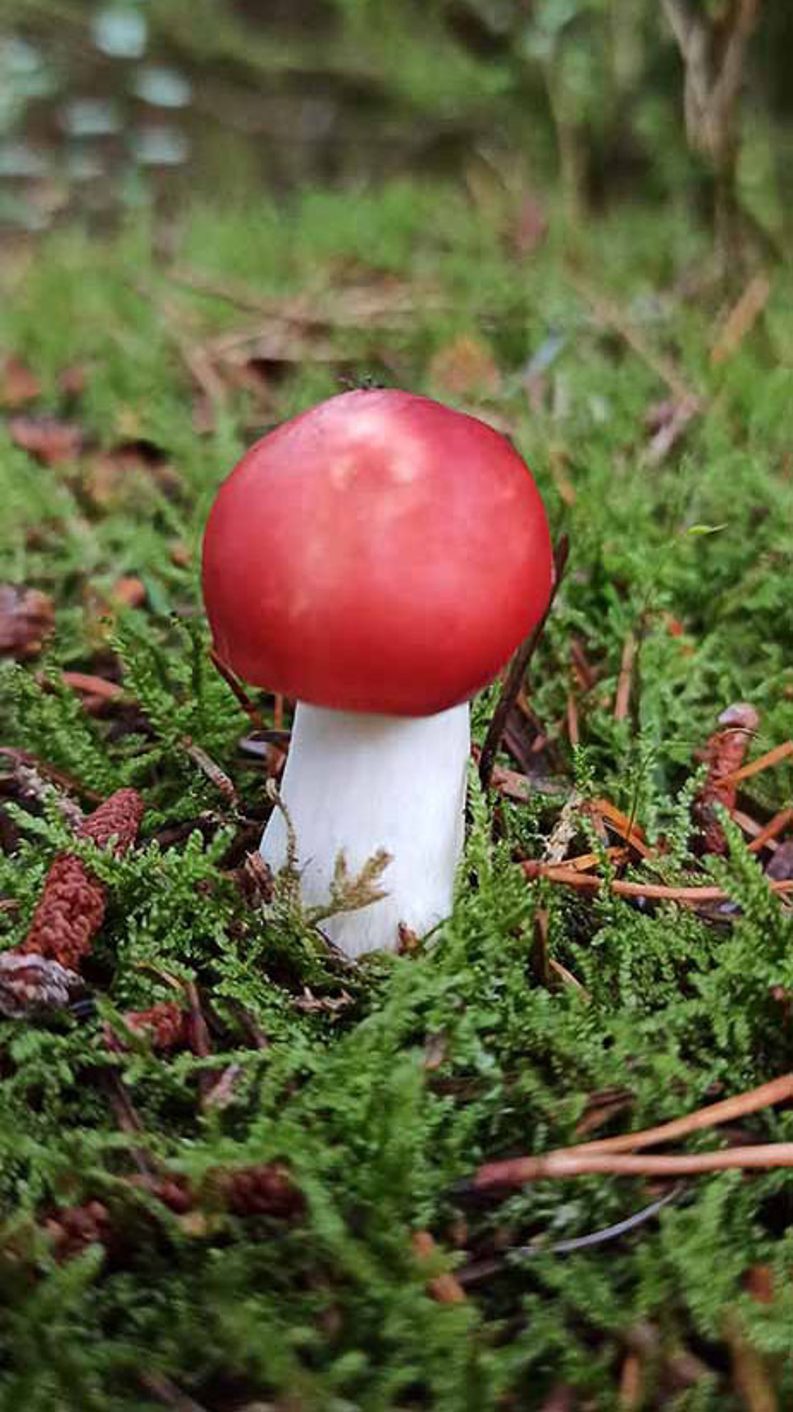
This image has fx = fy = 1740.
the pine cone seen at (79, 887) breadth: 0.3 inches
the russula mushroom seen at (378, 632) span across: 1.3 inches
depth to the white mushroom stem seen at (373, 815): 7.8 inches
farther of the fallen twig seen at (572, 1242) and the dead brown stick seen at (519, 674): the dead brown stick
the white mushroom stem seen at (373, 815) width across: 0.9 inches
